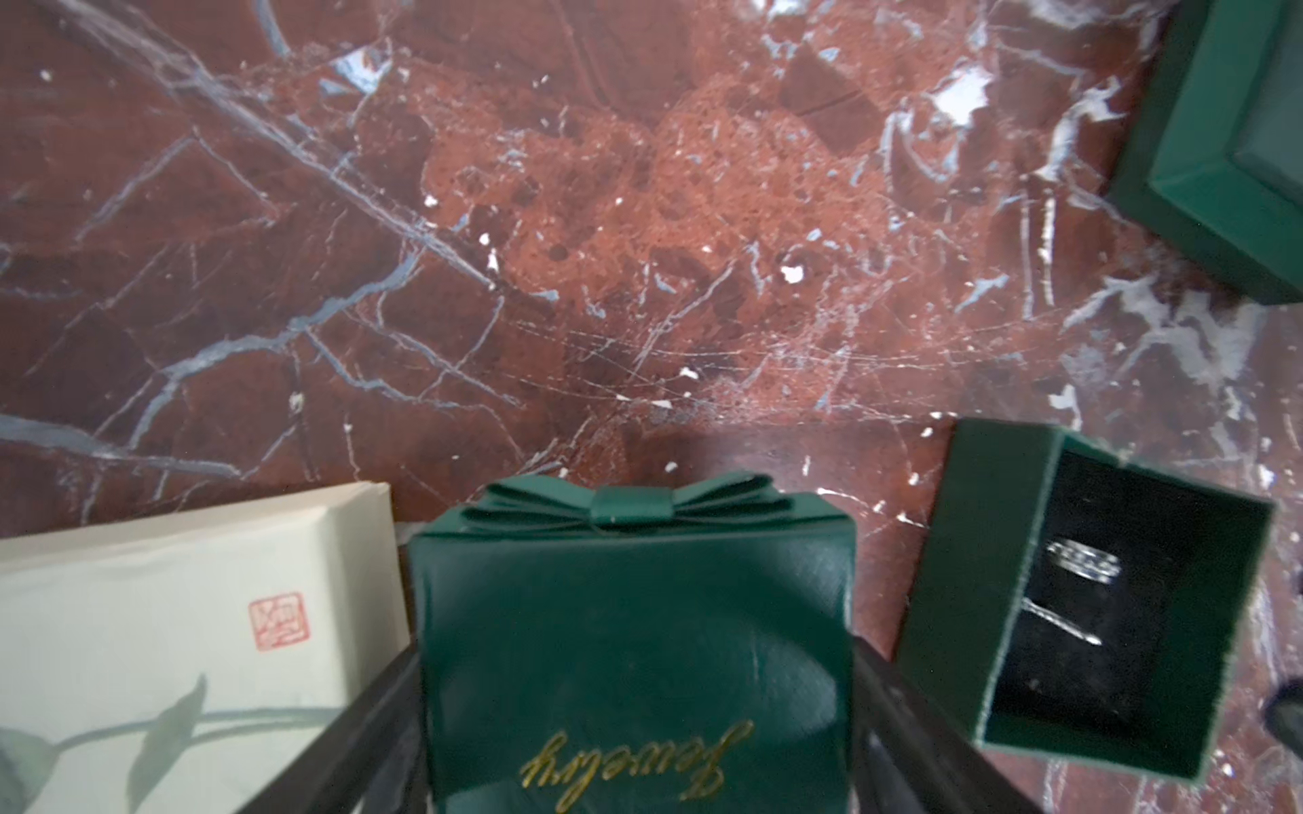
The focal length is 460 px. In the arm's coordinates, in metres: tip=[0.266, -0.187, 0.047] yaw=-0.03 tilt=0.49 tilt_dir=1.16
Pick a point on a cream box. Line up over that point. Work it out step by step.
Cream box: at (177, 621)
Going straight down, the gripper lands at: (648, 664)
Error right in the image: about -0.085 m
Error up in the image: about 0.015 m
Image right, in the arm's axes = (cos(yaw), sin(yaw)) = (cos(-0.03), sin(-0.03)) = (1.000, -0.030)
Image up, in the arm's axes = (-sin(yaw), cos(yaw)) = (0.030, 1.000)
Move = error right * image right + error up * image up = -0.085 * (1.000, -0.030) + 0.015 * (0.030, 1.000) = (-0.085, 0.018) m
New position = tip + move = (0.266, -0.187) + (-0.085, 0.018) = (0.181, -0.169) m
Length of the move = sqrt((-0.085)^2 + 0.018^2) = 0.087 m
Lined up to begin with (within 0.02 m)? 0.087 >= 0.02, so no
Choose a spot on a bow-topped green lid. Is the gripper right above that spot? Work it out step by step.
Bow-topped green lid: at (634, 599)
Going straight down, the gripper lands at: (648, 664)
Error right in the image: about -0.006 m
Error up in the image: about 0.019 m
Image right, in the arm's axes = (cos(yaw), sin(yaw)) = (cos(-0.03), sin(-0.03)) = (1.000, -0.030)
Image up, in the arm's axes = (-sin(yaw), cos(yaw)) = (0.030, 1.000)
Move = error right * image right + error up * image up = -0.006 * (1.000, -0.030) + 0.019 * (0.030, 1.000) = (-0.005, 0.019) m
New position = tip + move = (0.266, -0.187) + (-0.005, 0.019) = (0.261, -0.168) m
Length of the move = sqrt((-0.005)^2 + 0.019^2) = 0.01965 m
Lined up (within 0.02 m)? 0.01965 < 0.02, so yes
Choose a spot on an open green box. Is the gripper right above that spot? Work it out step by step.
Open green box: at (979, 564)
Going straight down, the gripper lands at: (648, 664)
Error right in the image: about 0.101 m
Error up in the image: about 0.006 m
Image right, in the arm's axes = (cos(yaw), sin(yaw)) = (cos(-0.03), sin(-0.03)) = (1.000, -0.030)
Image up, in the arm's axes = (-sin(yaw), cos(yaw)) = (0.030, 1.000)
Move = error right * image right + error up * image up = 0.101 * (1.000, -0.030) + 0.006 * (0.030, 1.000) = (0.101, 0.003) m
New position = tip + move = (0.266, -0.187) + (0.101, 0.003) = (0.367, -0.184) m
Length of the move = sqrt(0.101^2 + 0.003^2) = 0.101 m
Lined up (within 0.02 m)? 0.101 >= 0.02, so no
